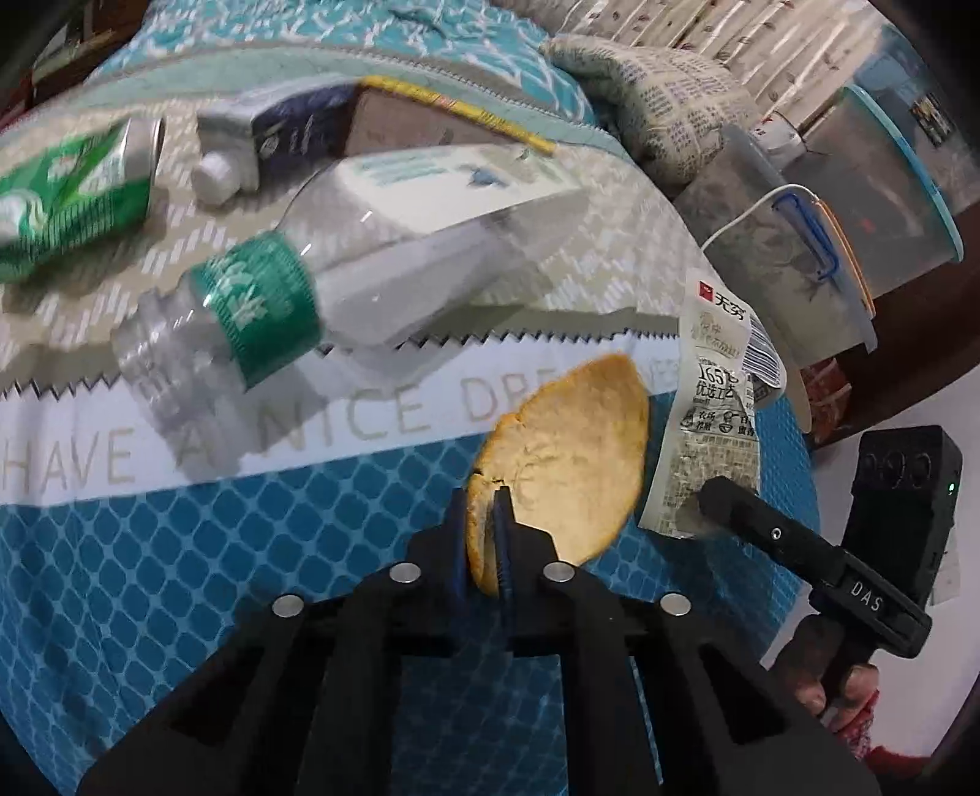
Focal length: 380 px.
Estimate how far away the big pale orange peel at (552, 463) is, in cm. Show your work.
Physical span ~ 6.4 cm
Opposite edges: (529, 396), (587, 562)
Span in pixels = sqrt((587 - 529)**2 + (562 - 396)**2) = 176 px
Distance = focal length * physical span / span in pixels = 380 * 6.4 / 176 = 13.8 cm
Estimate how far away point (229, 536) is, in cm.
9.4
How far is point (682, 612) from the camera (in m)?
0.062
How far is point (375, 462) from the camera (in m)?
0.125
